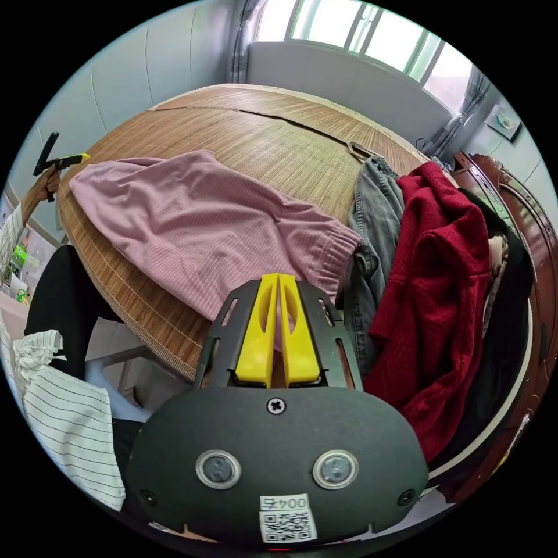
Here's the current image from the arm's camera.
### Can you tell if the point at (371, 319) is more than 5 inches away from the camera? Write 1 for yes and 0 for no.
1

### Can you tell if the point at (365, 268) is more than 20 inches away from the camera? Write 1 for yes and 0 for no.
0

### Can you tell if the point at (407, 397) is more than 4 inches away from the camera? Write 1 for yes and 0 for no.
1

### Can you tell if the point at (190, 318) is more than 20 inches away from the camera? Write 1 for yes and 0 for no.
0

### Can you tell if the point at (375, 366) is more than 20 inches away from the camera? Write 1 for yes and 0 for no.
0

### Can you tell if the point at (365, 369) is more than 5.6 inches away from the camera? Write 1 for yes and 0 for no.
1

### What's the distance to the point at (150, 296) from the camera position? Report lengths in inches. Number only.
10.4

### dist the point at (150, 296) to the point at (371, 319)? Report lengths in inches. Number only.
16.5

